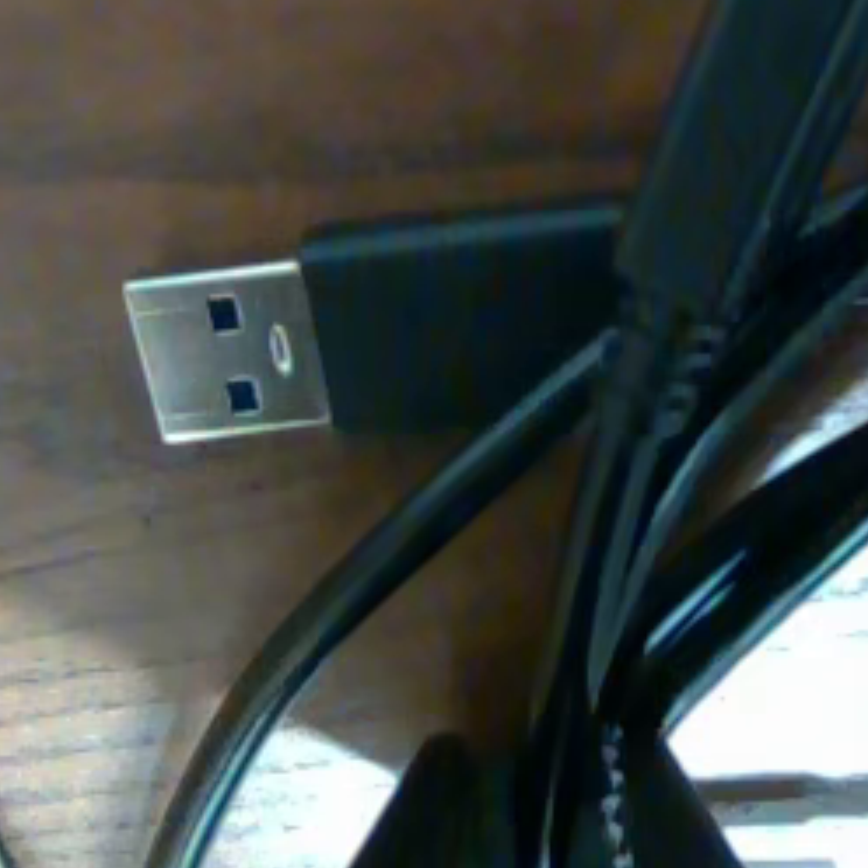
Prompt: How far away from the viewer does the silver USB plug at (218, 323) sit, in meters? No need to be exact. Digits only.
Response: 0.08

